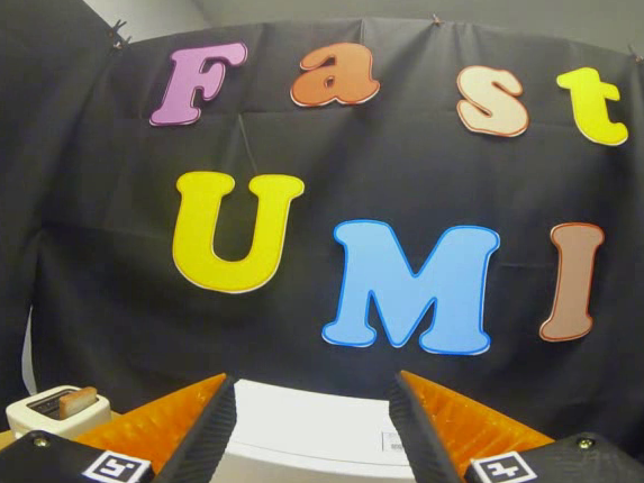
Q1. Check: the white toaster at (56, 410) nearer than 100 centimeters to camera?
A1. yes

